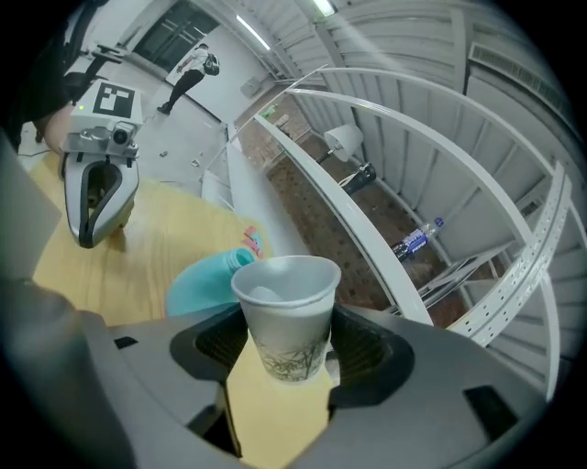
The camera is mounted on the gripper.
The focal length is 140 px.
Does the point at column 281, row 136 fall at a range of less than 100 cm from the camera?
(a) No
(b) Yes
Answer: b
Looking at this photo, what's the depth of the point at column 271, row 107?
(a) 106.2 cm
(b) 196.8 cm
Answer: a
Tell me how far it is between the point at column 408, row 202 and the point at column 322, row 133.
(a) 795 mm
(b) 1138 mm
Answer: b
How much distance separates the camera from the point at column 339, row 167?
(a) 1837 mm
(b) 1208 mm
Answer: b
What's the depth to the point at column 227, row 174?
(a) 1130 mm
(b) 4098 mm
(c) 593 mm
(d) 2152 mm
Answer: d
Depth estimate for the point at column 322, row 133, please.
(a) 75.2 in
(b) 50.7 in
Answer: b
